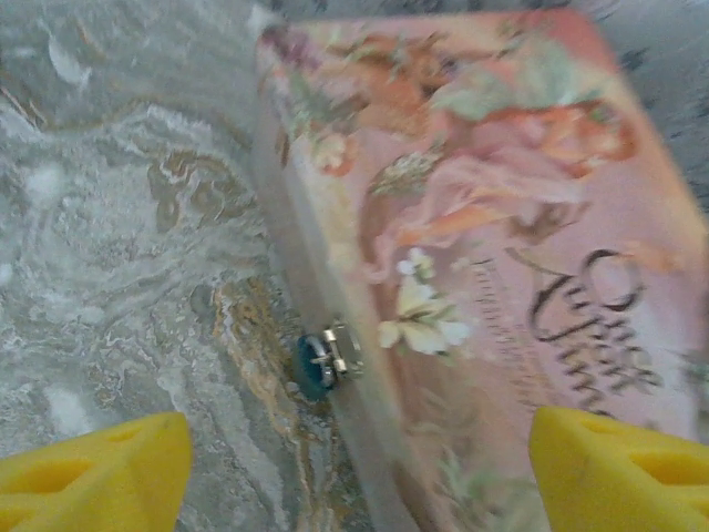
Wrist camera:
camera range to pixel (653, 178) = 19.7 cm.
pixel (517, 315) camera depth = 15.6 cm.
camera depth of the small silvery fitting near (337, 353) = 14.8 cm.
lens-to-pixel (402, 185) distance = 15.8 cm.
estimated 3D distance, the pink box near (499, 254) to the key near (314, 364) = 8.2 cm.
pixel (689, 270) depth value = 18.6 cm.
